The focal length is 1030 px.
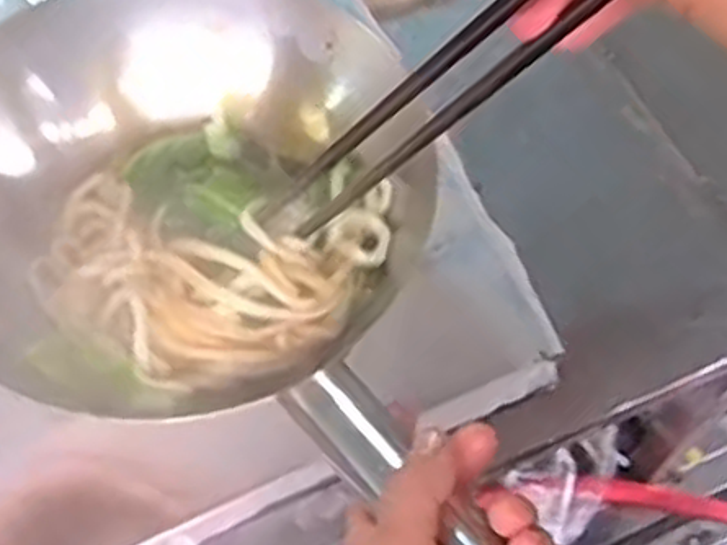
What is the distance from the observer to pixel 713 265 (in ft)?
1.888

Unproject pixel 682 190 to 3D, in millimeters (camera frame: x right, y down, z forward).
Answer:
(186, -48, 593)

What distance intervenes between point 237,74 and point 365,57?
0.073m

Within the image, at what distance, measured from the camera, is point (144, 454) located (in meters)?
0.492

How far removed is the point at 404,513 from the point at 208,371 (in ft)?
0.471

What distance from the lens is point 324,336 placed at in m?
0.462

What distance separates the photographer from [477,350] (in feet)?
1.716

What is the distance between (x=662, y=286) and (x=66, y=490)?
333mm

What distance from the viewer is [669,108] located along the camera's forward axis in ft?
2.008

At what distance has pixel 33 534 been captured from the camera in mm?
476

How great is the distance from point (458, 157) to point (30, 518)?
298 mm

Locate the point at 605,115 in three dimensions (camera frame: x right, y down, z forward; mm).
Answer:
(145, -94, 610)

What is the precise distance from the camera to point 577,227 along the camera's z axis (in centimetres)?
58.9

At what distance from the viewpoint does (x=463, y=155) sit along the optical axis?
0.593 metres

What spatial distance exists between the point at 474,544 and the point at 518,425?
6.71 inches

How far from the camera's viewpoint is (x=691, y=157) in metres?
0.606

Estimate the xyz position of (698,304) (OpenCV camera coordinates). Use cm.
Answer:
(18.5, 1.8, 56.2)

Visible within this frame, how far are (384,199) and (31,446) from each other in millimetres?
206

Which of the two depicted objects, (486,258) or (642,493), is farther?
(642,493)
